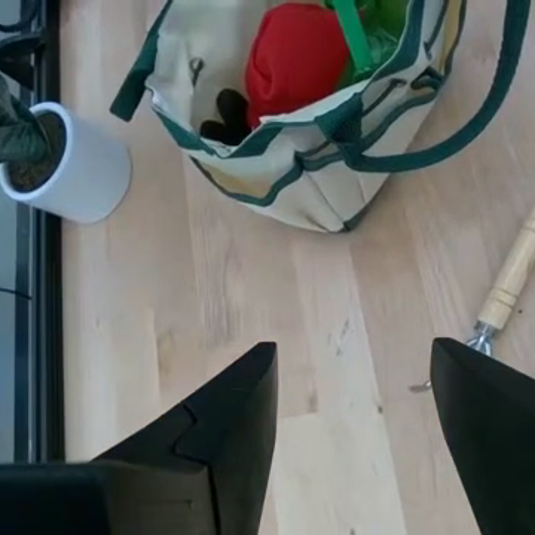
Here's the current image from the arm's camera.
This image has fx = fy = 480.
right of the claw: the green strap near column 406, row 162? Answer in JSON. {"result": true}
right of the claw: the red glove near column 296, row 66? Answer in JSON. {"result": false}
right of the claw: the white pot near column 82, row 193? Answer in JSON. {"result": false}
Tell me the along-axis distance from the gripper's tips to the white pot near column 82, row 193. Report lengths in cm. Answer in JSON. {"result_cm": 34.0}
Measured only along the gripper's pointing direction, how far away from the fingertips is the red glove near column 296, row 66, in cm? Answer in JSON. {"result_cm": 22.0}
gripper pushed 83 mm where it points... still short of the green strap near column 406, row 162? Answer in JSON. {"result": true}
